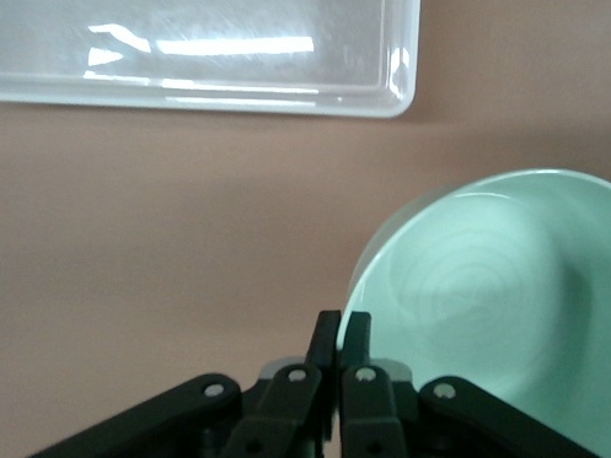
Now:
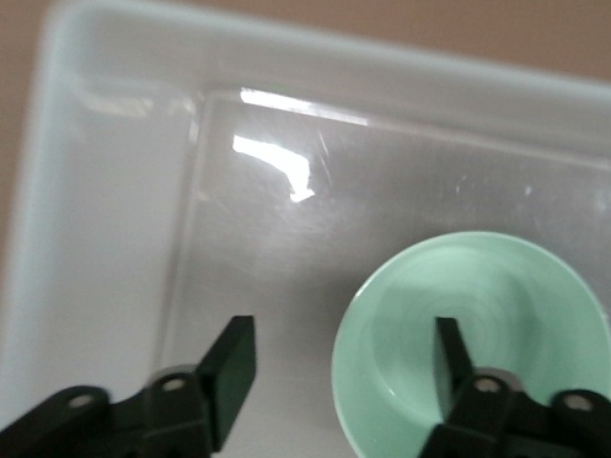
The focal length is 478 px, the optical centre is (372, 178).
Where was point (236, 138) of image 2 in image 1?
out of view
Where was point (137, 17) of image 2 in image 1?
out of view
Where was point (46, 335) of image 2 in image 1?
out of view
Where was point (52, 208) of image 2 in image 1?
out of view
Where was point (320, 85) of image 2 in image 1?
out of view
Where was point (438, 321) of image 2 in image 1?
on the gripper
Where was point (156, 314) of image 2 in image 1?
out of view
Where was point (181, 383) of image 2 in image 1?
on the gripper
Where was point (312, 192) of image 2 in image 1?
out of view
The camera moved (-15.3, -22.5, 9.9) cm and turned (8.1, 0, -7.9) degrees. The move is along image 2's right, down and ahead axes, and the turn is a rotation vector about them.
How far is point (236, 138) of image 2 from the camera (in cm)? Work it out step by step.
Same point in image 1: out of view, so can't triangulate
Depth ≈ 24.5 cm
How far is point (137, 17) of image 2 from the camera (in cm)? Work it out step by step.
Same point in image 1: out of view, so can't triangulate
Depth ≈ 14.6 cm
